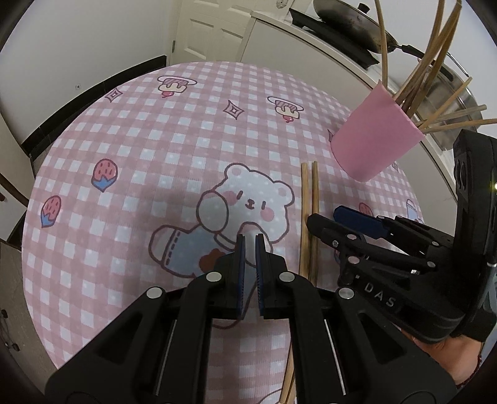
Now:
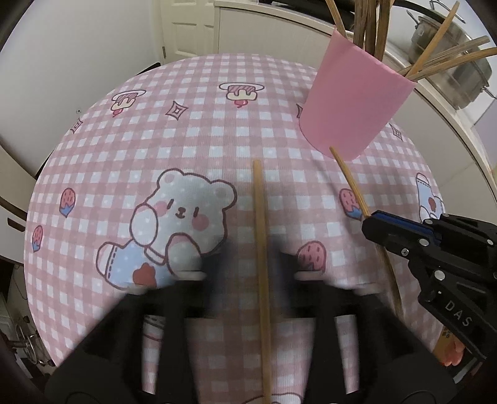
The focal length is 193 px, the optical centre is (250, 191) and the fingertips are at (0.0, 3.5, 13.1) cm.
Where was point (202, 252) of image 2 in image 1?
[270, 240]
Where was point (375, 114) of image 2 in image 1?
[391, 152]
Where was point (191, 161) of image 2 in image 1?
[255, 160]
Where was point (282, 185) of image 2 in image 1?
[323, 193]
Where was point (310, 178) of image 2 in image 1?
[341, 191]
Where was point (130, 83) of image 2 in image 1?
[177, 69]
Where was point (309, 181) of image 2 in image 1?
[341, 193]
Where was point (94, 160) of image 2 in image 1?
[143, 136]
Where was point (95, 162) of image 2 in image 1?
[145, 139]
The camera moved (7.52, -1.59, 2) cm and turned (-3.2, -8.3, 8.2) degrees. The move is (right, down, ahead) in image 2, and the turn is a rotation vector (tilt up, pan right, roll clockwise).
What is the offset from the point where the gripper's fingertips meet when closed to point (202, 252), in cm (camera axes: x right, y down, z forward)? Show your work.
In image 1: (270, 240)
Lens distortion: small
Corrected for the turn = (270, 240) rotated by (3.2, 8.3, -8.2) degrees = (305, 225)
Parallax in x = 305 - 202 = 103 px
Pixels from centre = 305 - 250 = 55 px
Depth = (focal length * move right - pixels from centre * move ahead) / parallax = (193 * 7.52 - 55 * 2) / 103 = (1451.36 - 110) / 103 = 1341.36 / 103 = 13.0 cm
Right of the camera: about -3.4 cm
Down from the camera: about 4.4 cm
Offset = (right, down, depth) - fingertips = (-3.4, 4.4, 13.0) - (0.0, 3.5, 13.1) = (-3.4, 0.9, -0.1) cm
Between the fingers? maybe
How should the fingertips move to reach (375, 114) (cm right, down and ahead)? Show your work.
In image 1: (391, 152)
Lens distortion: too large to triangulate
Depth: about 11.7 cm
Right of the camera: about 9.7 cm
Down from the camera: about -6.0 cm
Offset = (right, down, depth) - fingertips = (9.7, -6.0, 11.7) - (0.0, 3.5, 13.1) = (9.7, -9.5, -1.4) cm
Between the fingers? no
